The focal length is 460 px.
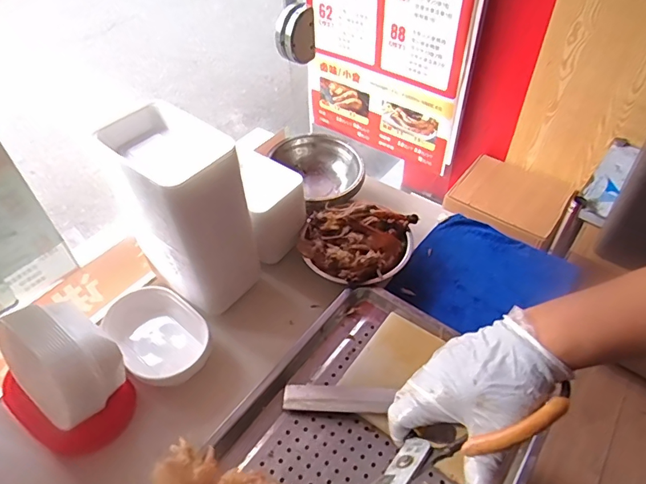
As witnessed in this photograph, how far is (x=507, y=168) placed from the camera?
69.95 inches

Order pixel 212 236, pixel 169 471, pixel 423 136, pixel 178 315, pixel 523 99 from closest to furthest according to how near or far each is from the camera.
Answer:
pixel 169 471, pixel 212 236, pixel 178 315, pixel 523 99, pixel 423 136

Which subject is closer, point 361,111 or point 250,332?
point 250,332

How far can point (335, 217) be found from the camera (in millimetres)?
802

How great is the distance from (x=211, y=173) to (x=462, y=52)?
1179mm

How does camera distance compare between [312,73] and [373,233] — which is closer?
[373,233]

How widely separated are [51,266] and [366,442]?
490 millimetres

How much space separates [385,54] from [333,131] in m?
0.504

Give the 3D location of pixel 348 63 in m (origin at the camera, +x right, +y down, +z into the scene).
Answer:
(0.103, -0.698, 1.782)

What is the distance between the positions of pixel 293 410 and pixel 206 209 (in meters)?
0.291

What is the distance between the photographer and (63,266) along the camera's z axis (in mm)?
673

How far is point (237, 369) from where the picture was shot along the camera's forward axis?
72.4 cm

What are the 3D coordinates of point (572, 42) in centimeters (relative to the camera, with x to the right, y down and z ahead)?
(76.1, -60.8, 133.7)

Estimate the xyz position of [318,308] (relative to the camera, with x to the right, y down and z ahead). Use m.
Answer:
(-0.006, 0.113, 0.770)

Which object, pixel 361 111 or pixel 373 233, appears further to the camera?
pixel 361 111

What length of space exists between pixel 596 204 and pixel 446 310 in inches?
31.54

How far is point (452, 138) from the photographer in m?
1.751

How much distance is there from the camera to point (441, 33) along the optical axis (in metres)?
1.453

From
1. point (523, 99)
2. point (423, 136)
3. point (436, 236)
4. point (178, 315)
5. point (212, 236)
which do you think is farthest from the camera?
point (423, 136)

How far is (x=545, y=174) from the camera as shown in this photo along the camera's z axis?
1.746m

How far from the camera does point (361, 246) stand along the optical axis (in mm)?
757

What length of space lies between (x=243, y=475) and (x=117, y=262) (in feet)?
1.860

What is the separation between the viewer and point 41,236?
2.069 ft
